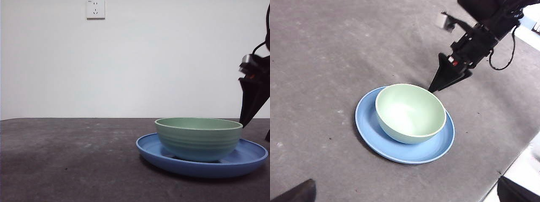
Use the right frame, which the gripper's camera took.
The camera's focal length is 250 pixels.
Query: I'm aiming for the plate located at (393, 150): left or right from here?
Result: Left
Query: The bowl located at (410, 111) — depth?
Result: 52.2 centimeters
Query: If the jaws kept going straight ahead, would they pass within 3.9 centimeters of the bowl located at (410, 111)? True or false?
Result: False
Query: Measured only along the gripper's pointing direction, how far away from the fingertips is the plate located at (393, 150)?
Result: 30.4 centimeters
